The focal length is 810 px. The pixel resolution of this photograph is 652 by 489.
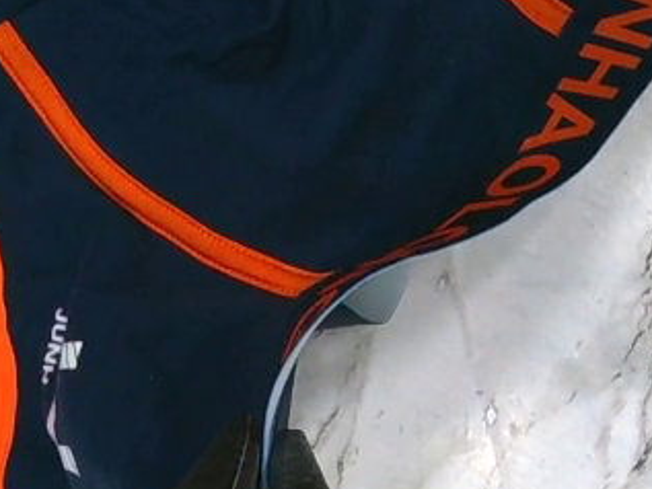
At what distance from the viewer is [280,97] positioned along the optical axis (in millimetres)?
242

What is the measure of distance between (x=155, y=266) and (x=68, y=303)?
2.9 cm

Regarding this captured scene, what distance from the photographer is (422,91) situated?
23.9cm

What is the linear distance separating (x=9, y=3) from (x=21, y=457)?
0.137m

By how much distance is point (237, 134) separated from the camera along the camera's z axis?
0.242 metres

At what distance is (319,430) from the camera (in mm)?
251

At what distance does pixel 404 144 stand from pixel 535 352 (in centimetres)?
7.5

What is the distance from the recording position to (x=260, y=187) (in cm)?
24.1

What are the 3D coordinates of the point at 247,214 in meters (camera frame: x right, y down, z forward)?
(-0.023, -0.008, 0.241)

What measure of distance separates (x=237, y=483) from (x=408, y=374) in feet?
0.499

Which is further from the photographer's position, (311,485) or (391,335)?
(391,335)

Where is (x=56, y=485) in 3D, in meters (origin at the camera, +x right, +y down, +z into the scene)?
(-0.084, 0.075, 0.240)

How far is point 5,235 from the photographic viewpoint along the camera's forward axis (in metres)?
0.245

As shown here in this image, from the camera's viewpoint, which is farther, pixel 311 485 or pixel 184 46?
pixel 184 46

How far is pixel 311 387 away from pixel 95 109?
0.350ft

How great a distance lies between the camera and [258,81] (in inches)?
9.55

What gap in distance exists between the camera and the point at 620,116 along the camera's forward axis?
23.7 centimetres

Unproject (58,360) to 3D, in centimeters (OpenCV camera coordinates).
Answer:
(-8.1, 3.5, 23.9)

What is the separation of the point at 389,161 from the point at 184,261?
68 millimetres

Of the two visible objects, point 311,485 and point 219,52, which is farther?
point 219,52

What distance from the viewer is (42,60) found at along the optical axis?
24.5cm
